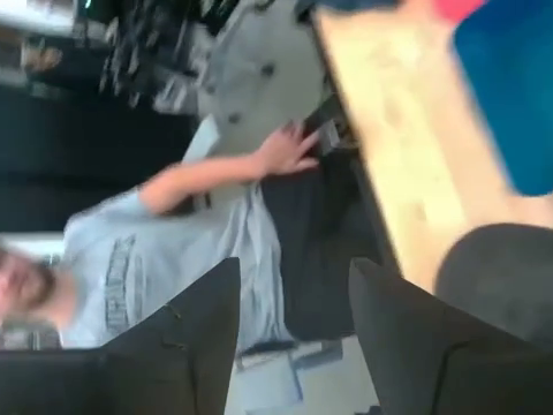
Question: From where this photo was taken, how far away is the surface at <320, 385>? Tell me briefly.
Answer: Somewhere near 1700 millimeters.

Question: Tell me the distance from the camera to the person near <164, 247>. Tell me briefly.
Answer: I'd say 798 millimeters.

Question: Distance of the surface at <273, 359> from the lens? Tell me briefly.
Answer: The camera is 789 millimeters from the surface at <273, 359>.

